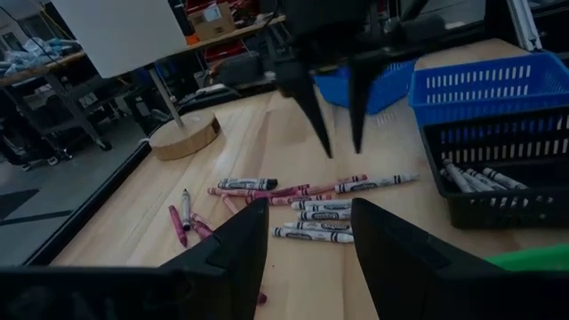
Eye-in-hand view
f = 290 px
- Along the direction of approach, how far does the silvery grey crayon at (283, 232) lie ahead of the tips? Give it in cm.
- Roughly 16.0 cm.
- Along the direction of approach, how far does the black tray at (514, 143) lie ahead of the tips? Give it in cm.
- Roughly 17.6 cm.
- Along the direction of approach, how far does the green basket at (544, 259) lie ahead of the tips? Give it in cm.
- Roughly 3.5 cm.
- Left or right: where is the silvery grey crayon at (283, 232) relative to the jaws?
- Left.
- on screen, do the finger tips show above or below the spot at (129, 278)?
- Above.
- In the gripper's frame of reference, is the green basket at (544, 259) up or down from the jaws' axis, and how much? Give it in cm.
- Down 4.9 cm.
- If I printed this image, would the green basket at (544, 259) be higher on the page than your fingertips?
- No.
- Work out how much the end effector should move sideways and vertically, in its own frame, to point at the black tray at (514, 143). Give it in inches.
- Right 8.5 in and down 0.9 in.
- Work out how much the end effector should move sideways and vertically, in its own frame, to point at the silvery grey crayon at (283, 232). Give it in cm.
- Left 1.4 cm and down 11.5 cm.
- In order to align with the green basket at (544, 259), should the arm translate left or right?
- Right.
